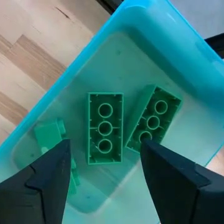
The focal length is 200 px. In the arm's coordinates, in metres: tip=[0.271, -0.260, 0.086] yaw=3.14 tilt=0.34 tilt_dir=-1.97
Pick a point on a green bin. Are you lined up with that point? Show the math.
Green bin: pixel (210, 81)
Where the gripper would land: (90, 129)
Error right in the image ≈ 0.102 m
Error up in the image ≈ 0.043 m
Image right, in the arm's axes = (cos(yaw), sin(yaw)) = (cos(3.14), sin(3.14)) = (-1.000, 0.002)
Image up, in the arm's axes = (-sin(yaw), cos(yaw)) = (-0.002, -1.000)
Move = error right × image right + error up × image up = 0.102 × (-1.000, 0.002) + 0.043 × (-0.002, -1.000) = (-0.102, -0.043) m
Target = tip + move = (0.271, -0.260) + (-0.102, -0.043) = (0.169, -0.303) m
Distance to move = √((-0.102)² + (-0.043)²) = 0.111 m
Lined up (within 0.02 m)? 0.111 ≥ 0.02, so no
